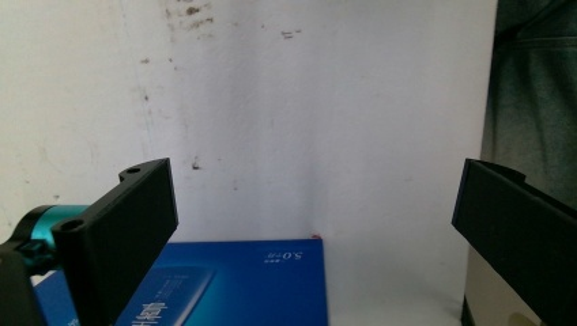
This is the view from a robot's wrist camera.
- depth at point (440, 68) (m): 0.245
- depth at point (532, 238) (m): 0.071
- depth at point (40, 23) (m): 0.258
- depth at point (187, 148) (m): 0.282
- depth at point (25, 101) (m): 0.280
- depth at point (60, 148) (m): 0.292
